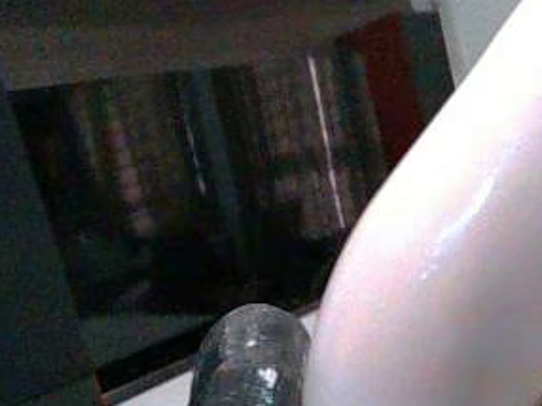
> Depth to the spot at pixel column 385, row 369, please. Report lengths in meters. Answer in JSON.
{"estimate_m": 0.063}
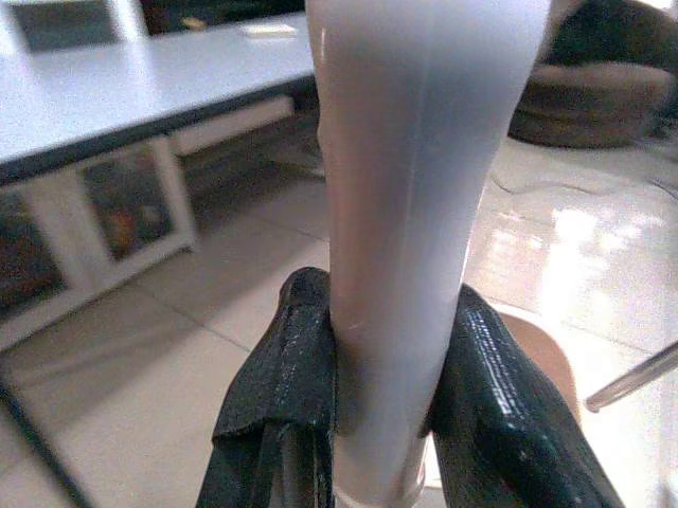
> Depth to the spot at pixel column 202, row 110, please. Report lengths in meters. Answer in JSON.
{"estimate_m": 0.488}
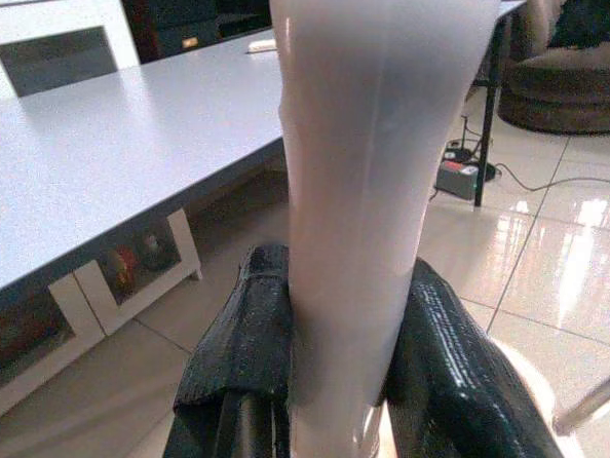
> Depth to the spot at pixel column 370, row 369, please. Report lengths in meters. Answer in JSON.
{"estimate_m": 0.072}
